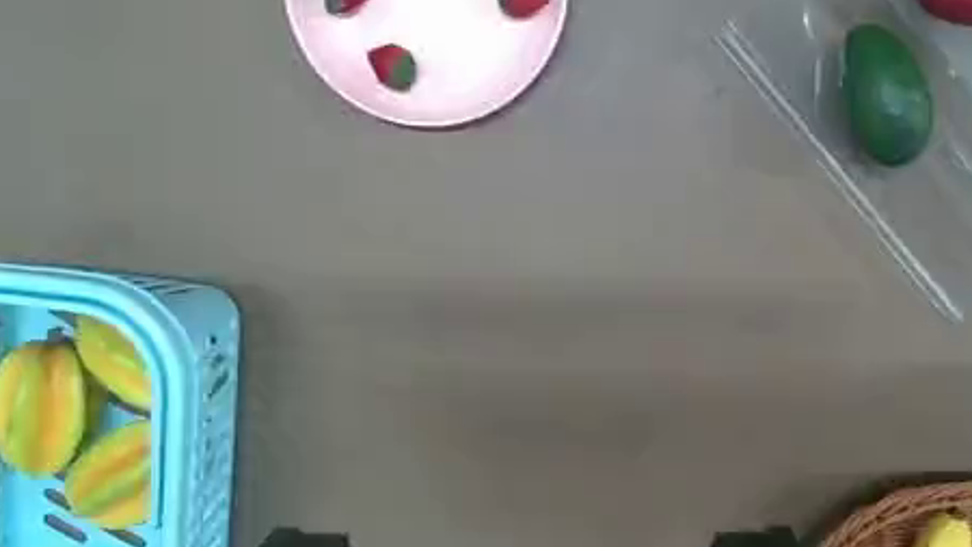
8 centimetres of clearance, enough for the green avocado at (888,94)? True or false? true
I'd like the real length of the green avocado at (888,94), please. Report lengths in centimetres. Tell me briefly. I make the green avocado at (888,94) about 9.1 centimetres.
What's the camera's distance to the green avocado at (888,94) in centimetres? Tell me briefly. Estimated at 54.9 centimetres.
